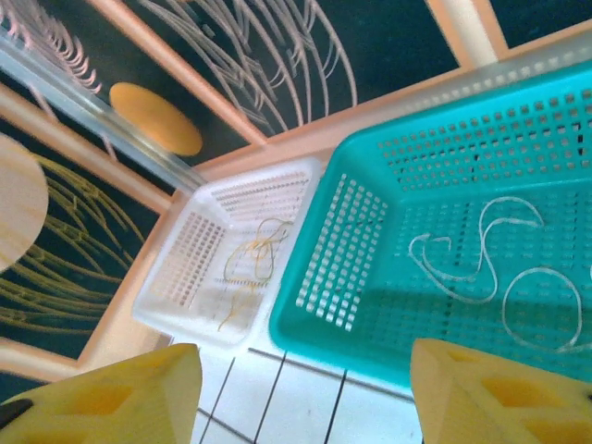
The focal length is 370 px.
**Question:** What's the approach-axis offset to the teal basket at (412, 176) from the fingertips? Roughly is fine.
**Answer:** 34 cm

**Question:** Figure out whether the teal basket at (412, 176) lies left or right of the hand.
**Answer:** right

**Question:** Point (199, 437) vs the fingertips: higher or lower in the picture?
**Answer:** lower

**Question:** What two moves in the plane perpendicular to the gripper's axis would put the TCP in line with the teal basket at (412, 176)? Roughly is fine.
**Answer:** 13 cm right / 7 cm down

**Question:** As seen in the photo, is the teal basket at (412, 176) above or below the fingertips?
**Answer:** above

